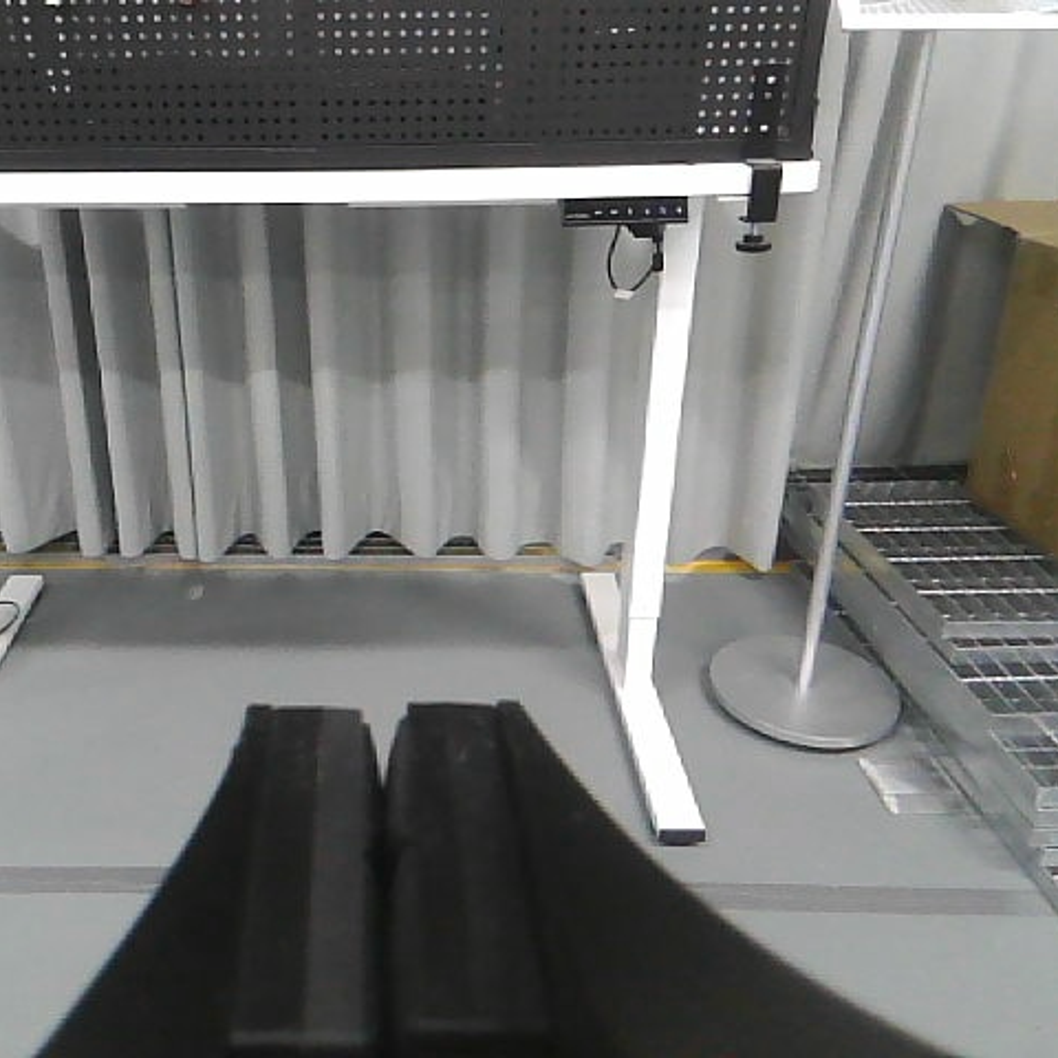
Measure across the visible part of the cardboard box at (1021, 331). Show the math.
True size ≈ 56.0 cm
Edge pixels: (1021, 201), (1021, 532)
Size in pixels = 532 − 201 = 331 px
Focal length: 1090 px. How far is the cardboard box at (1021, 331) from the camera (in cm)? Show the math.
Depth = focal length × true size ÷ size in pixels = 1090 × 56.0 ÷ 331 = 184.4 cm
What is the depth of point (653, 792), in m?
1.45
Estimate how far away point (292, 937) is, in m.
0.08
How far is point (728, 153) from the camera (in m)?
1.11
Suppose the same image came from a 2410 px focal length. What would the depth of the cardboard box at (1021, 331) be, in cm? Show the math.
Depth = focal length × true size ÷ size in pixels = 2410 × 56.0 ÷ 331 = 407.7 cm
